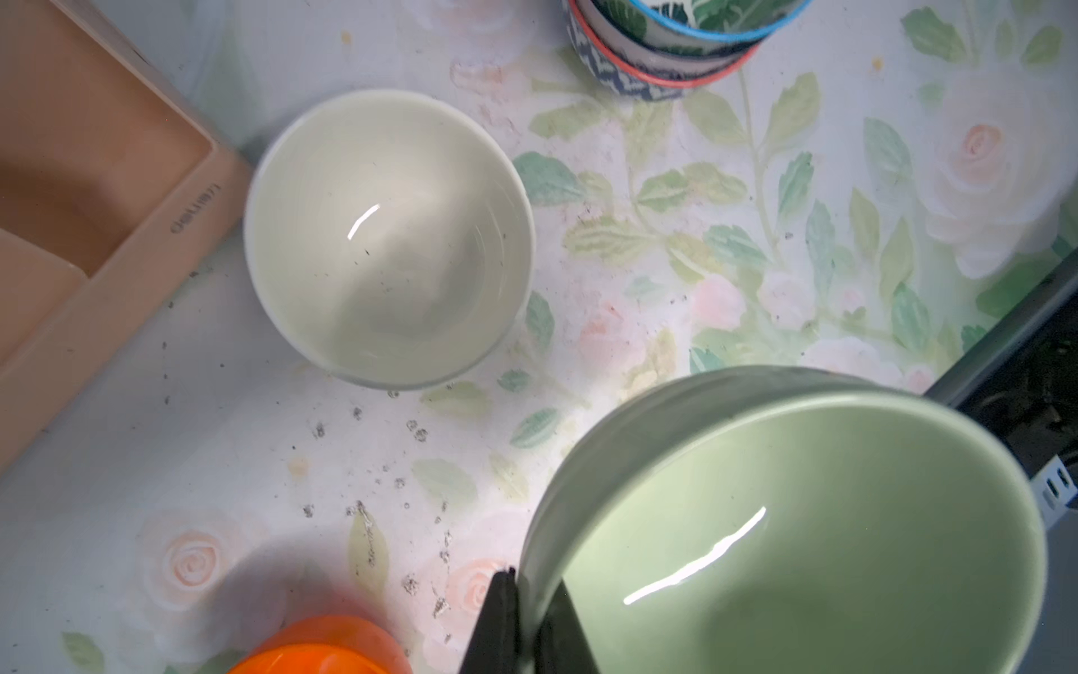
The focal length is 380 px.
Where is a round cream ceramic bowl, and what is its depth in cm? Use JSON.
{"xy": [391, 230], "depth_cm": 19.7}
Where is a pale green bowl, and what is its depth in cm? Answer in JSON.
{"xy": [784, 518], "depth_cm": 11.5}
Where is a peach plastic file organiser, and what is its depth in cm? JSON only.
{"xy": [121, 178], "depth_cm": 20.7}
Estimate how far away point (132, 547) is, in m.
0.222
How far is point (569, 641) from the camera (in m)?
0.067
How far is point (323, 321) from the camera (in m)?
0.175
